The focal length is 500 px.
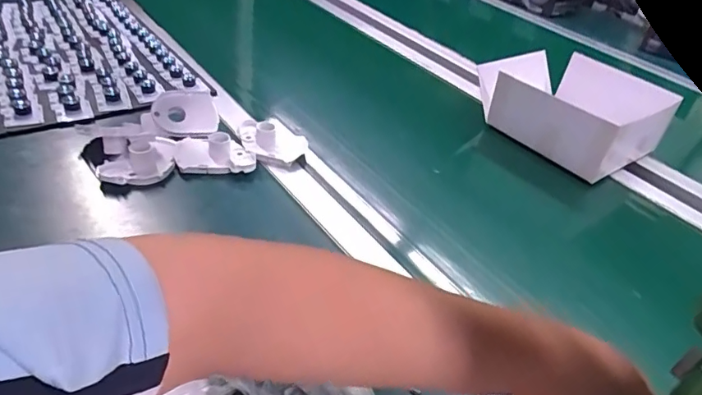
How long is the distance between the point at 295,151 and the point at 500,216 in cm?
35.3

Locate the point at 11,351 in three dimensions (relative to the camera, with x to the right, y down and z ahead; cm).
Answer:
(-11.8, 5.3, 17.5)

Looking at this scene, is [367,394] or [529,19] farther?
[529,19]

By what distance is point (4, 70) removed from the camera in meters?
0.718

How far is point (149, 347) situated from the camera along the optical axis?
0.699ft

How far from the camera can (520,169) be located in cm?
77.9

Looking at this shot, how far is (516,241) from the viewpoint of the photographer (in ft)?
2.551

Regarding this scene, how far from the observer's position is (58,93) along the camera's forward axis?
69.1cm

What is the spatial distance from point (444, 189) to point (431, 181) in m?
0.026

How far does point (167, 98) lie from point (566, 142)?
1.782 ft

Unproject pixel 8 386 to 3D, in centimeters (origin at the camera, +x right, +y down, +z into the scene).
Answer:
(-11.8, 6.5, 17.3)

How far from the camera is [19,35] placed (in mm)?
823

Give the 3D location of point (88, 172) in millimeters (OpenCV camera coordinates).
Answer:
(-316, -31, 605)

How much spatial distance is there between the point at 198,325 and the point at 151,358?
0.096 ft

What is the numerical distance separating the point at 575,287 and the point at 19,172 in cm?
76.1

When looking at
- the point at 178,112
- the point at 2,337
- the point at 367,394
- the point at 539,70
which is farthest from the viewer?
the point at 539,70

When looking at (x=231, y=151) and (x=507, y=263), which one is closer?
(x=231, y=151)

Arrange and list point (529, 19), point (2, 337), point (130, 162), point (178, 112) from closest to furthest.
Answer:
1. point (2, 337)
2. point (130, 162)
3. point (178, 112)
4. point (529, 19)

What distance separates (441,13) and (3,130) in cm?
118.2

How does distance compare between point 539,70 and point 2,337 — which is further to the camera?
point 539,70

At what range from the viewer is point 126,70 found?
77.4cm

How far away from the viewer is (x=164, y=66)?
81.4 cm

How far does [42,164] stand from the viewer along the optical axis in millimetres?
605
